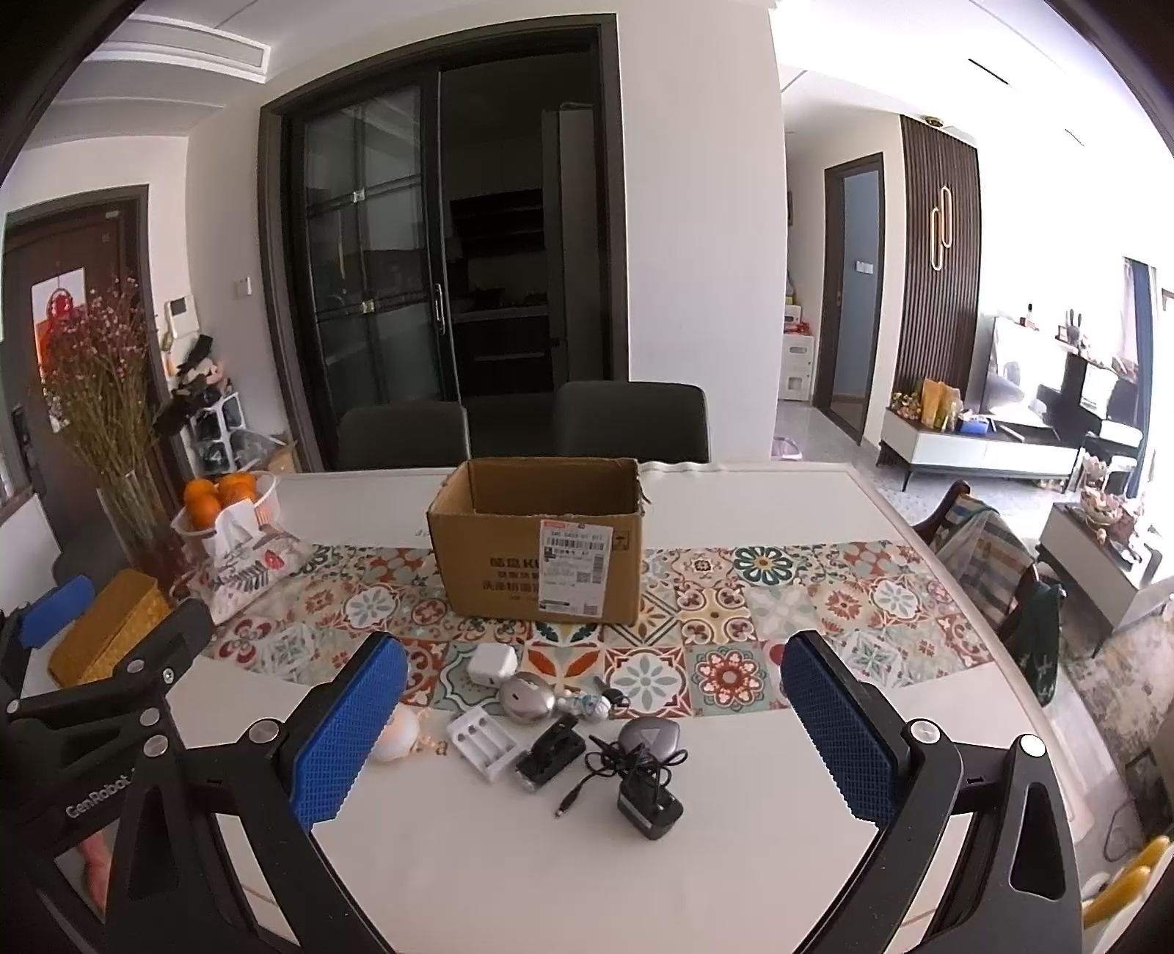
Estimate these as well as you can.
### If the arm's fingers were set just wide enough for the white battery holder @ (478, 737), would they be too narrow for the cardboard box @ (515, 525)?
yes

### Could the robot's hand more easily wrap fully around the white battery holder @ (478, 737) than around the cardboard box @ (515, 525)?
yes

